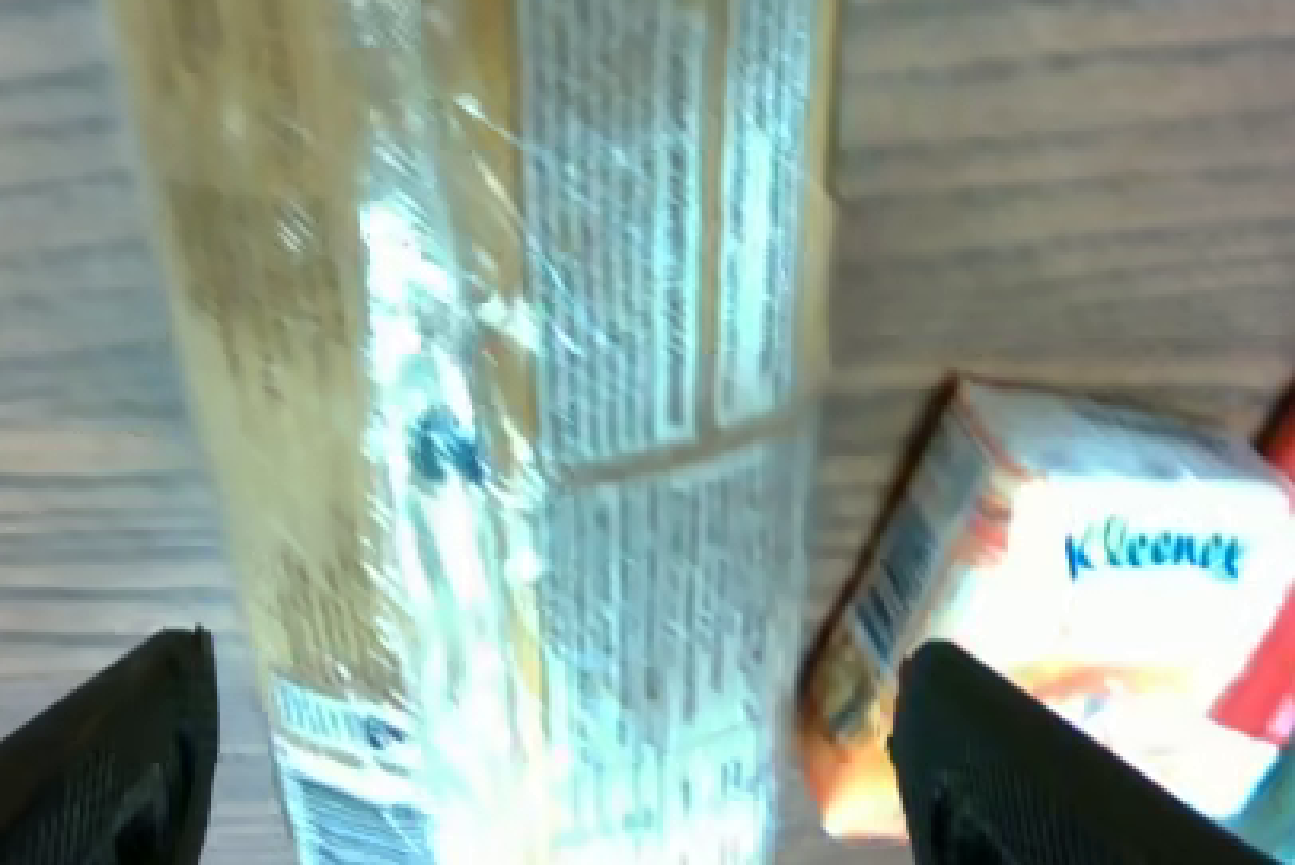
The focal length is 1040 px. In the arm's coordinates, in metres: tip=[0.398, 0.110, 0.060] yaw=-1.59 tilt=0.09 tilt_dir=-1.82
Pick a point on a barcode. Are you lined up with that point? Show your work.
Barcode: pixel (371, 841)
Going straight down, the gripper lands at: (542, 503)
Error right in the picture ≈ -0.026 m
Error up in the picture ≈ -0.064 m
Picture right, in the arm's axes = (cos(yaw), sin(yaw)) = (cos(-1.59), sin(-1.59)) = (-0.019, -1.000)
Picture up, in the arm's axes = (-sin(yaw), cos(yaw)) = (1.000, -0.019)
Move = error right · picture right + error up · picture up = -0.026 · (-0.019, -1.000) + (-0.064) · (1.000, -0.019) = (-0.064, 0.027) m
Target = tip + move = (0.398, 0.110) + (-0.064, 0.027) = (0.334, 0.137) m
Distance to move = √((-0.064)² + 0.027²) = 0.069 m
Lined up (within 0.02 m)? 0.069 ≥ 0.02, so no
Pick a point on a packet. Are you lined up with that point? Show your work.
Packet: pixel (1095, 537)
Going straight down, the gripper lands at: (542, 503)
Error right in the picture ≈ 0.075 m
Error up in the picture ≈ -0.016 m
Picture right, in the arm's axes = (cos(yaw), sin(yaw)) = (cos(-1.59), sin(-1.59)) = (-0.019, -1.000)
Picture up, in the arm's axes = (-sin(yaw), cos(yaw)) = (1.000, -0.019)
Move = error right · picture right + error up · picture up = 0.075 · (-0.019, -1.000) + (-0.016) · (1.000, -0.019) = (-0.017, -0.075) m
Target = tip + move = (0.398, 0.110) + (-0.017, -0.075) = (0.381, 0.035) m
Distance to move = √((-0.017)² + (-0.075)²) = 0.077 m
Lined up (within 0.02 m)? 0.077 ≥ 0.02, so no
